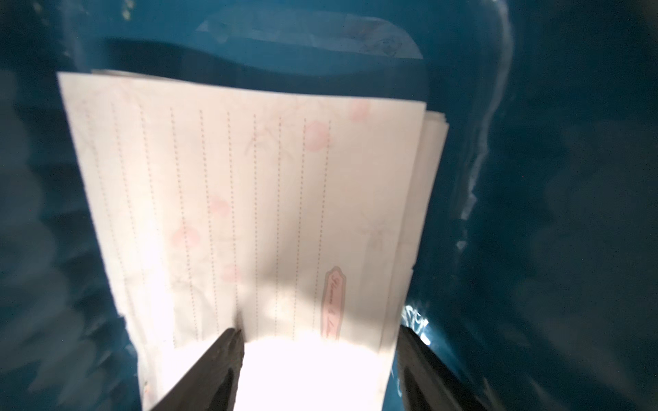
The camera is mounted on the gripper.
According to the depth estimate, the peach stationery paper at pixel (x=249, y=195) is 0.08 metres from the camera.
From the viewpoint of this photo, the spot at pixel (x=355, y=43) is 0.07 metres away.
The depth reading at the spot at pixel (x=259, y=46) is 0.07 metres.
